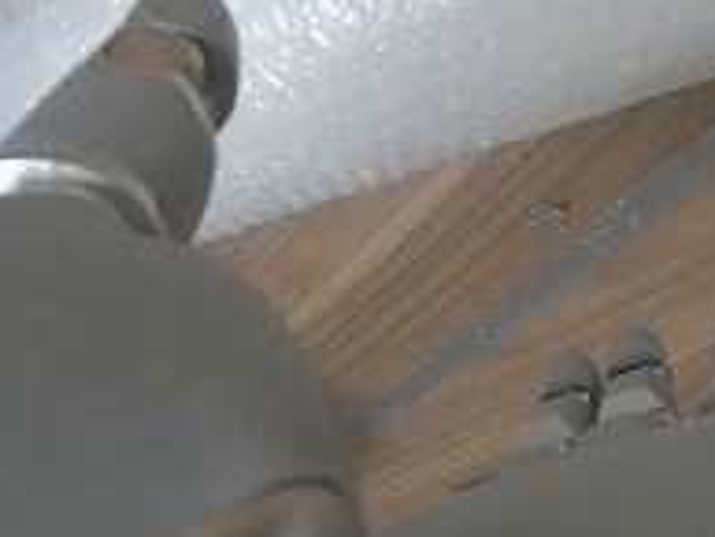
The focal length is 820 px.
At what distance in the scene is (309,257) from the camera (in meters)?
0.49

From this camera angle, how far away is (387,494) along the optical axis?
65.2 centimetres

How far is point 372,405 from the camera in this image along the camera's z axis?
57.6 centimetres

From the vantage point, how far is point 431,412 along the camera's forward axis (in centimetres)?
56.2

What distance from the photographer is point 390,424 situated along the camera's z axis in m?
0.58

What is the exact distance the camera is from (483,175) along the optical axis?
16.02 inches

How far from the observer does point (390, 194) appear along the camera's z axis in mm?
435

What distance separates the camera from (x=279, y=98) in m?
0.26

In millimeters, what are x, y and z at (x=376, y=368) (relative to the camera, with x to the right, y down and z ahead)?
(16, 60, 545)

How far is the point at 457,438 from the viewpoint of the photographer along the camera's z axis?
572 millimetres

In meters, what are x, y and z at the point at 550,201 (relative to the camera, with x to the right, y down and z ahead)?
(0.099, -0.031, 0.405)
